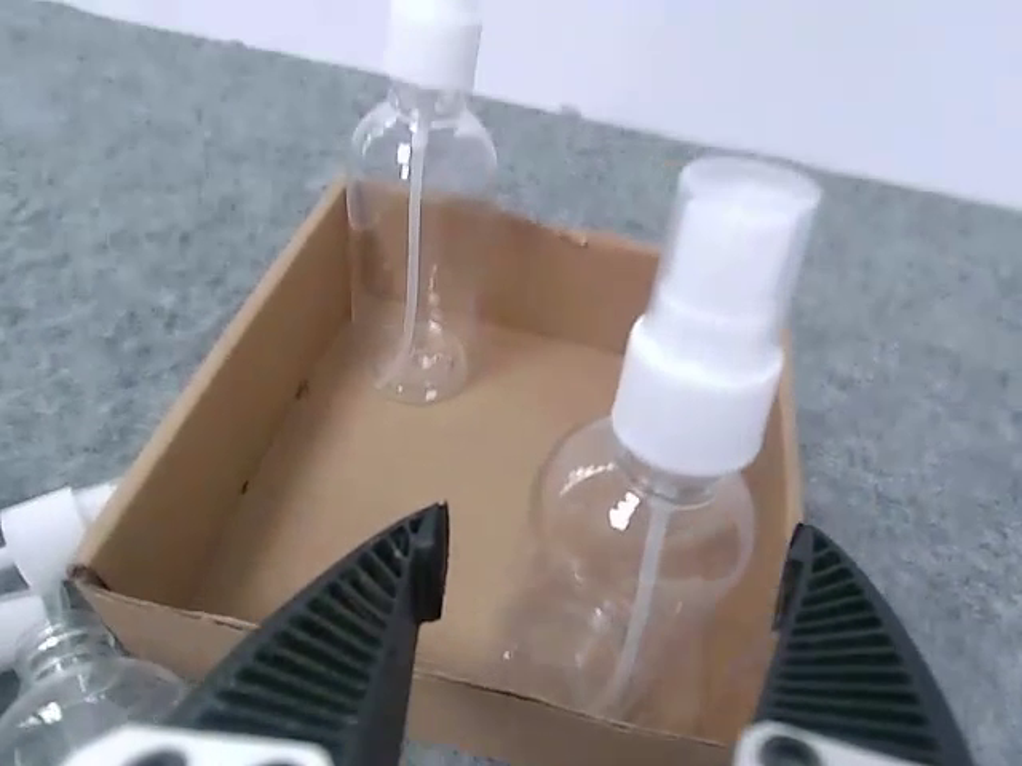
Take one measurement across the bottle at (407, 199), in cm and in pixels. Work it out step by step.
True size ≈ 4.4 cm
Endpoints: (347, 197), (473, 203)
Size in pixels = √((473 - 347)² + (203 - 197)²) = 126 px
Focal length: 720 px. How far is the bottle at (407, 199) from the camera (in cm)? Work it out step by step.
Distance from the camera = focal length × true size / size in pixels = 720 × 4.4 / 126 = 25.1 cm
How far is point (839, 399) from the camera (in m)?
0.319
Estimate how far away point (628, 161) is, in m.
0.447
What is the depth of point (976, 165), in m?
0.464
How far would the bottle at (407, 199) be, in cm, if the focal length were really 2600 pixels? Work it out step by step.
Distance from the camera = focal length × true size / size in pixels = 2600 × 4.4 / 126 = 90.8 cm
